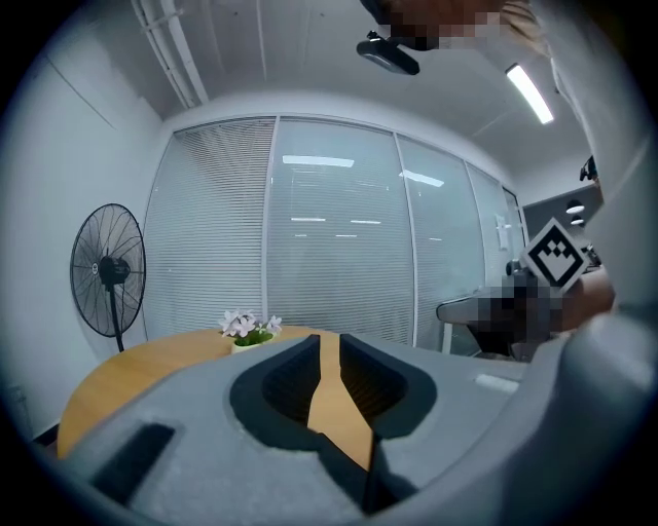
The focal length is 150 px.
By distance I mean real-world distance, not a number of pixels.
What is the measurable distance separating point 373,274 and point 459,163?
6.087 feet

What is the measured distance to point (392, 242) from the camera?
111.9 centimetres

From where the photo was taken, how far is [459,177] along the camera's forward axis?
1.36 metres

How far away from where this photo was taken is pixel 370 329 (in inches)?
40.82

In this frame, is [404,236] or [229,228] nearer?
[229,228]

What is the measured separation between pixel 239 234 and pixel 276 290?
0.44 m

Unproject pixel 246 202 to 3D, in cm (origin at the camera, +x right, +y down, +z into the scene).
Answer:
(-56.3, -38.4, 95.2)

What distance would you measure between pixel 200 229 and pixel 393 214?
1418 mm

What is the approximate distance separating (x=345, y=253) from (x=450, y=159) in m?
1.78

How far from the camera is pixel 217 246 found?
894 millimetres

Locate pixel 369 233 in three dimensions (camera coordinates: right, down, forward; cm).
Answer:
(29.5, -18.4, 109.1)

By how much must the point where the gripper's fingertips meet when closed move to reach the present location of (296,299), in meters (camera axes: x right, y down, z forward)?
(-0.215, 0.208, 0.856)

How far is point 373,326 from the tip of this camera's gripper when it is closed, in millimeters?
1076

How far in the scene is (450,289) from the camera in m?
1.20

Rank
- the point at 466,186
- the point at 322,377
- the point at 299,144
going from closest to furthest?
the point at 322,377, the point at 299,144, the point at 466,186

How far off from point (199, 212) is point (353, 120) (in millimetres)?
1509

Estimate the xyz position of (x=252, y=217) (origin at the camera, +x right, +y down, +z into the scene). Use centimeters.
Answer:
(-50.8, -27.9, 95.3)

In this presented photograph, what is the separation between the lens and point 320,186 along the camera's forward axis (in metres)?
1.05

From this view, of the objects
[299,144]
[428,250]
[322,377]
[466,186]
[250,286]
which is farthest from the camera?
[466,186]

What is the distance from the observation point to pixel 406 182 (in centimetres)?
119.6

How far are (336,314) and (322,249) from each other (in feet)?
1.49

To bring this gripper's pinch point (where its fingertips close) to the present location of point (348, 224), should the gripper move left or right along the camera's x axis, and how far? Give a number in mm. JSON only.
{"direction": "right", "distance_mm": 127}

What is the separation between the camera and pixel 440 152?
134.2 cm

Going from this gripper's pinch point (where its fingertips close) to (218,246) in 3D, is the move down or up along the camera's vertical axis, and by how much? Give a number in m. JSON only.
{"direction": "up", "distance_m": 0.139}

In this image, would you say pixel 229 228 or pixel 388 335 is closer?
pixel 229 228

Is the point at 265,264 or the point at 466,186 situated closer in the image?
the point at 265,264

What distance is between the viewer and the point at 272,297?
941 millimetres
